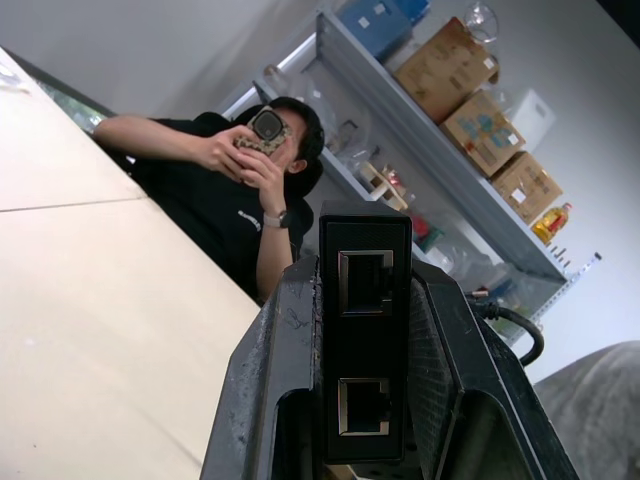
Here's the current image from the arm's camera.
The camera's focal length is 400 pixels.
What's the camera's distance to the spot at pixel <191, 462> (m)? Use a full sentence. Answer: Along the camera's viewing axis, the spot at pixel <191, 462> is 0.259 m out.
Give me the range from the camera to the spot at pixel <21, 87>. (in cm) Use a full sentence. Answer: The spot at pixel <21, 87> lies at roughly 50.9 cm from the camera.
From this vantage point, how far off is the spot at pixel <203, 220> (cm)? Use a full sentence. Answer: The spot at pixel <203, 220> lies at roughly 91.8 cm from the camera.
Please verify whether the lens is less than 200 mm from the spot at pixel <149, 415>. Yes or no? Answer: No.
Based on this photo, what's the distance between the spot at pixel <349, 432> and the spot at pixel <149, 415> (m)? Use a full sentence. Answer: distance from the spot at pixel <349, 432> to the spot at pixel <149, 415> is roughly 0.224 m
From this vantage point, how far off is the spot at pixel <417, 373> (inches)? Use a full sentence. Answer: The spot at pixel <417, 373> lies at roughly 3.1 in from the camera.
